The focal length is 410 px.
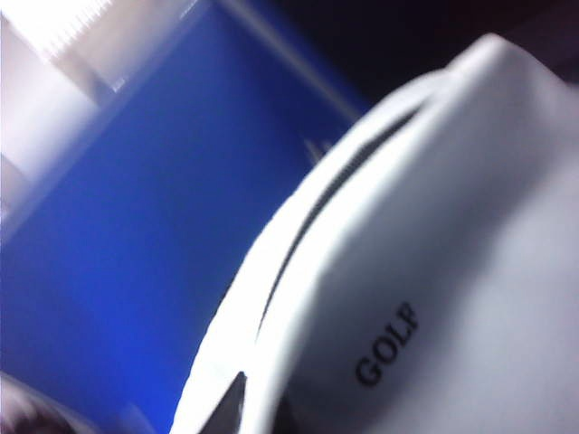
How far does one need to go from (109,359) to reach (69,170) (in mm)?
221

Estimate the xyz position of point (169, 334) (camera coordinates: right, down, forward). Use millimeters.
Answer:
(-148, 141, 488)

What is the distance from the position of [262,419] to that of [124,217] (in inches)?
18.08

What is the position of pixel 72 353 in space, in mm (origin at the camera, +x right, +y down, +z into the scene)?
(-241, 150, 450)

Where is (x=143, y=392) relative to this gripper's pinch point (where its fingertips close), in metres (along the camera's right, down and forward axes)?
(-0.162, 0.163, 0.372)

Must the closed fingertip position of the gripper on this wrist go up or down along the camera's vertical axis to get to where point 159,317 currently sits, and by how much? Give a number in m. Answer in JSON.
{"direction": "down", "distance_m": 0.083}

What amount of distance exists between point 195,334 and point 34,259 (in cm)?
19.7

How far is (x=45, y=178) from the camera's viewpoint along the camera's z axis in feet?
1.56

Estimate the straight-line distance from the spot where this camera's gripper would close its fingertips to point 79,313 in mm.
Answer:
437

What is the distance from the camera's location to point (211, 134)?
543 millimetres

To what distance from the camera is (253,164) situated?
1.826 ft

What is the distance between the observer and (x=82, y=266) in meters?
0.47

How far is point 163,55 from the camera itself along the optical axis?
53.3 cm

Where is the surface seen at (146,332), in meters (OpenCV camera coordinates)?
(-0.173, 0.135, 0.480)

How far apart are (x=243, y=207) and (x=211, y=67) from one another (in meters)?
0.20

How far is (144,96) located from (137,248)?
0.629 feet

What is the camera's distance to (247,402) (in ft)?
0.27

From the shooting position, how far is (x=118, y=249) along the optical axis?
48.5 centimetres

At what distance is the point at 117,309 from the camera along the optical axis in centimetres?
47.3

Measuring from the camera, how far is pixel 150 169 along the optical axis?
0.51 metres

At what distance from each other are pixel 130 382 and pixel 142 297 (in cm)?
9.3
